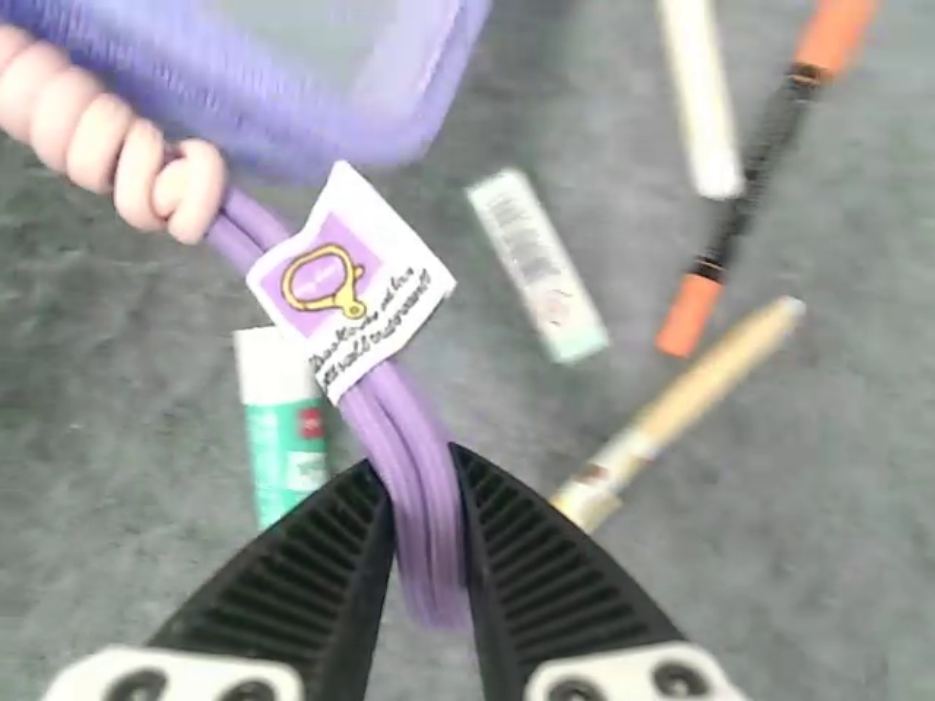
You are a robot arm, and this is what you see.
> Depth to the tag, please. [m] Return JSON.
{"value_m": 0.111}
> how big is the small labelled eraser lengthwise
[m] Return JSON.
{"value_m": 0.060}
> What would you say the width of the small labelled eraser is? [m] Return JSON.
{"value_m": 0.018}
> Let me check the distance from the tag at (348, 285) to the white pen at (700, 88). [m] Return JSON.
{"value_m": 0.148}
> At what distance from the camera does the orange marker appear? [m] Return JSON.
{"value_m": 0.217}
